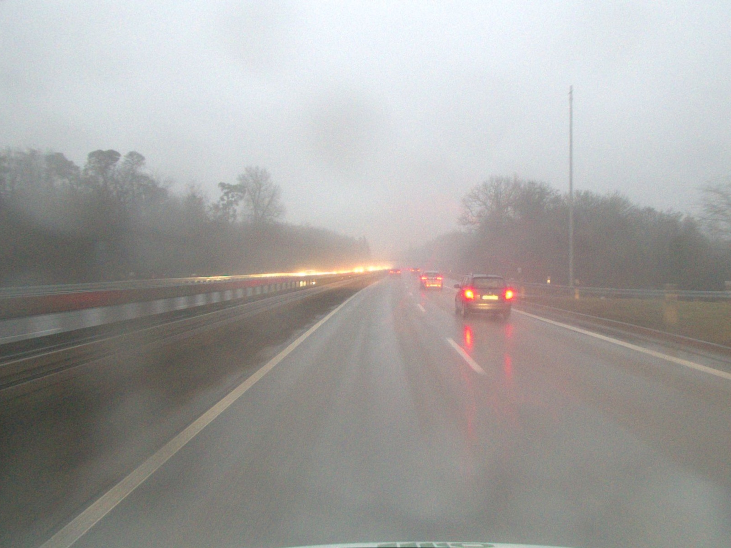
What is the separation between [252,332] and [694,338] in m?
9.83

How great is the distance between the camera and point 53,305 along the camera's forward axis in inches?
294

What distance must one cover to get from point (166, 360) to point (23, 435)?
6.47m

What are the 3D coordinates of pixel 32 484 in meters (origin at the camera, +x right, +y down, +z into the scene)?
(-2.34, 1.41, 5.31)

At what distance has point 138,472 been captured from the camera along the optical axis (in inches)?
221

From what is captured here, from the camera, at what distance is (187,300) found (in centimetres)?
1389

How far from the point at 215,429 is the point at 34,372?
5.69ft

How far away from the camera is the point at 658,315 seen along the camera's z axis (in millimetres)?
21104

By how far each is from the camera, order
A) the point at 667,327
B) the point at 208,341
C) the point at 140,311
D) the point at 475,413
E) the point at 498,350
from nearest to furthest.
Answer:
the point at 475,413 < the point at 140,311 < the point at 208,341 < the point at 667,327 < the point at 498,350

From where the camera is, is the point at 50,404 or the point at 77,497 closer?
the point at 77,497

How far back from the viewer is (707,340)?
45.5 feet

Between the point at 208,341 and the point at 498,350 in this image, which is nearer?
the point at 208,341

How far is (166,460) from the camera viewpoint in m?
6.05

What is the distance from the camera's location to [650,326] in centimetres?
1888

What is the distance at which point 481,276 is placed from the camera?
23.4 meters

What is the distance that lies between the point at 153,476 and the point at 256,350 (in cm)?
869

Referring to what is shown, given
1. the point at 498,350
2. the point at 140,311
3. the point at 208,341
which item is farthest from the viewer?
the point at 498,350

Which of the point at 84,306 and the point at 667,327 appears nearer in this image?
the point at 84,306

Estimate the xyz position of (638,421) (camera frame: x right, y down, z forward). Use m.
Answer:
(2.84, 1.47, 7.56)

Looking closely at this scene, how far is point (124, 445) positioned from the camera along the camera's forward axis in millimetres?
6583

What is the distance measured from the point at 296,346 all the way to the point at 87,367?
284 inches

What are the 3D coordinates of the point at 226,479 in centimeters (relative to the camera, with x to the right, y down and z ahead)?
(-106, 149, 569)

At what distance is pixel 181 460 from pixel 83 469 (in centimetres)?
73
